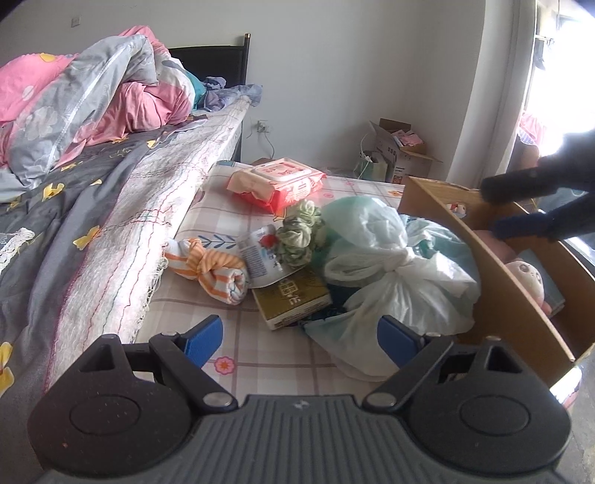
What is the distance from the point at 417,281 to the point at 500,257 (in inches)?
13.35

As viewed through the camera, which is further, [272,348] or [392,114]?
[392,114]

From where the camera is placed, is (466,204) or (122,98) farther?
(122,98)

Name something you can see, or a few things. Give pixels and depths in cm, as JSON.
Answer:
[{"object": "striped cloth roll", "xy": [208, 268], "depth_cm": 31.0}, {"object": "table", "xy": [238, 357], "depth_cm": 26.4}, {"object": "red wipes pack", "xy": [279, 182], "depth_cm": 49.4}, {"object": "tied plastic bag", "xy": [391, 268], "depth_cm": 27.2}, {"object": "cardboard box", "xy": [495, 298], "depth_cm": 25.8}, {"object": "bed", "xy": [111, 209], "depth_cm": 37.5}]

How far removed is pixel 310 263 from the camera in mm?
327

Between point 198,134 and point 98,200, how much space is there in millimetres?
475

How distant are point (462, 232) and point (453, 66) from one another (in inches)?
69.74

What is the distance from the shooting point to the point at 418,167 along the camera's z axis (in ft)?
5.74

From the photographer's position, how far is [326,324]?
28.5 centimetres

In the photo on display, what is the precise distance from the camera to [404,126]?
190.6cm

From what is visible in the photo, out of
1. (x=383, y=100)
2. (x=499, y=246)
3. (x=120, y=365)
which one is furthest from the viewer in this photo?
(x=383, y=100)

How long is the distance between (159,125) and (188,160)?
517mm

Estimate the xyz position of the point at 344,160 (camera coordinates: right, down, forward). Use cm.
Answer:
(32.9, -71.9, 206.1)

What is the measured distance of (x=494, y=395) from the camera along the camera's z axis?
0.05 meters

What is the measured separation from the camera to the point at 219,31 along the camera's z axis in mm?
1373

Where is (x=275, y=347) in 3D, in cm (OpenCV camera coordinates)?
(-2.8, 10.0, 28.3)

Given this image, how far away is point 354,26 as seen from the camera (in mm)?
1437

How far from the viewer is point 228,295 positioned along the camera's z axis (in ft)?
0.97
